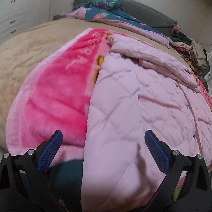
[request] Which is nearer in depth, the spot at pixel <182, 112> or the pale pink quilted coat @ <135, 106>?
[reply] The pale pink quilted coat @ <135, 106>.
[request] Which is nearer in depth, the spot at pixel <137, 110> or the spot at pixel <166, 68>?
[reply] The spot at pixel <137, 110>.
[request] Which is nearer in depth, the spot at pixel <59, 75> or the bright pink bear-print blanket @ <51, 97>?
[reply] The bright pink bear-print blanket @ <51, 97>.
